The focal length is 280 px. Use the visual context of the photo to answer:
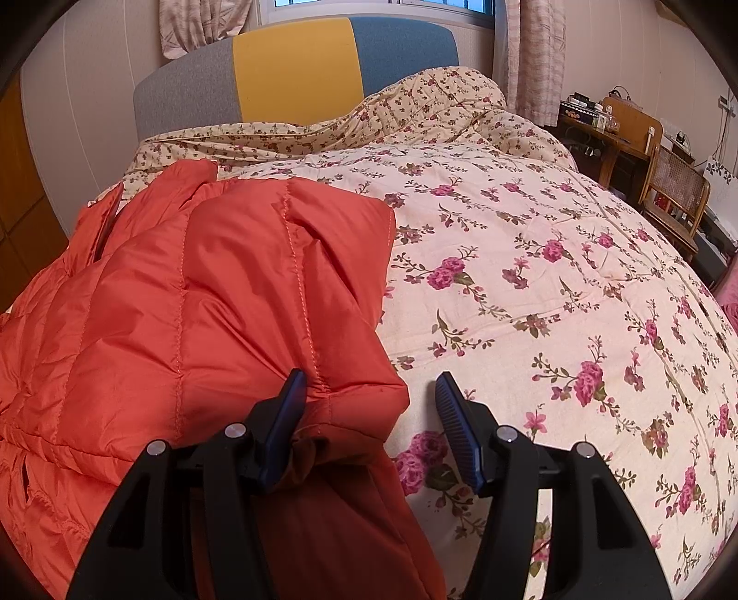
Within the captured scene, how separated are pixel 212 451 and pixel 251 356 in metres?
0.056

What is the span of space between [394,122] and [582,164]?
1.037m

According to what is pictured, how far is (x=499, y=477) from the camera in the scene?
0.201 feet

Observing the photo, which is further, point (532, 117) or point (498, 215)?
point (532, 117)

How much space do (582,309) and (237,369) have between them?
20.4 centimetres

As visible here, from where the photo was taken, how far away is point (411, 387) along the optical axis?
12.8cm

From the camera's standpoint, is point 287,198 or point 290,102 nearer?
point 287,198

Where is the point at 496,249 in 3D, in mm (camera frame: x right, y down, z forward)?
(94, -44, 191)

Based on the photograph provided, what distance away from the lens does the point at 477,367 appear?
0.131 meters

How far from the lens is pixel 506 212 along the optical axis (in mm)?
227

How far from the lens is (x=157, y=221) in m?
0.188

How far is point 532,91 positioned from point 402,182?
115.9 cm

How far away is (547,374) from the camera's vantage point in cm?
12.4

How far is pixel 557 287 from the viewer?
0.164 m

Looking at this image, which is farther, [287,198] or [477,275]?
[477,275]

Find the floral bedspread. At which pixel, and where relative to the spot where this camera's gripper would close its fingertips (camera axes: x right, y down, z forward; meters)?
(531, 277), offset (0.109, -0.059, 0.042)

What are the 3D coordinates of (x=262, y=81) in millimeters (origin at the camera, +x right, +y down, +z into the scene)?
(-314, -678, 594)

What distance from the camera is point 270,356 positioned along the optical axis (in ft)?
0.381
